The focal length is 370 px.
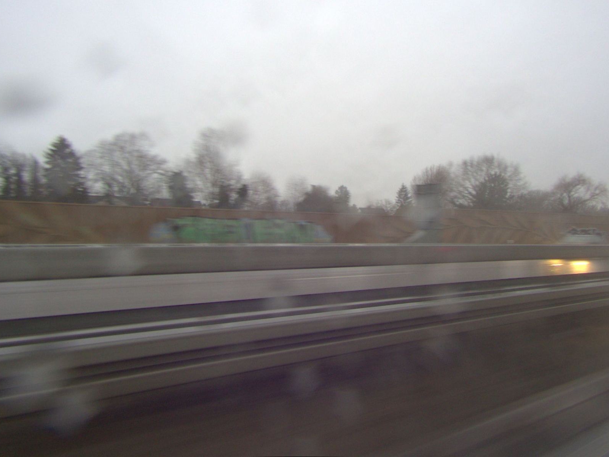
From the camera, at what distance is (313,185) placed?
62.8m

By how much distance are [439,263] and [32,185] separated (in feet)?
214

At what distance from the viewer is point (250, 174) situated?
211 feet

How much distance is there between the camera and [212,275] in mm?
2536

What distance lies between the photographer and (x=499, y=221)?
41.8 meters

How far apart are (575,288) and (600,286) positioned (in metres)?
0.66

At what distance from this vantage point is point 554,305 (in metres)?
4.57

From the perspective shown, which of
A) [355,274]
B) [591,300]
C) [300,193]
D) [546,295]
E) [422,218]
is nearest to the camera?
[355,274]

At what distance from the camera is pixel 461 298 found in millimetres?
4121

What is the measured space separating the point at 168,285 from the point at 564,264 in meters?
5.51

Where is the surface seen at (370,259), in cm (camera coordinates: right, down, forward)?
(59, 26, 333)

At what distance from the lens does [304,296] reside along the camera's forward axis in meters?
3.60

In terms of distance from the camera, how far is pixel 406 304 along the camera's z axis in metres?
3.82

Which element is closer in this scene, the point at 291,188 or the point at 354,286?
the point at 354,286

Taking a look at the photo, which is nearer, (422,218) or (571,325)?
(571,325)

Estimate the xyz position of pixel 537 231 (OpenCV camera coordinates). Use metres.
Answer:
(27.60, 0.36, 44.59)

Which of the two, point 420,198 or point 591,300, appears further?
point 420,198

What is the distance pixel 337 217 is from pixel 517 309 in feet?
97.0

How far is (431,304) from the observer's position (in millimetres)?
3722

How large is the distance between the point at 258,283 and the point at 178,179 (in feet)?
195

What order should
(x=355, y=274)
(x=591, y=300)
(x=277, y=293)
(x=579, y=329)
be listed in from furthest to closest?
1. (x=579, y=329)
2. (x=591, y=300)
3. (x=355, y=274)
4. (x=277, y=293)

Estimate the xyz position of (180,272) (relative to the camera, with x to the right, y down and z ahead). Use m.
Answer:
(-0.82, 0.28, 2.46)

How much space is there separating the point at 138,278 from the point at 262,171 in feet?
212
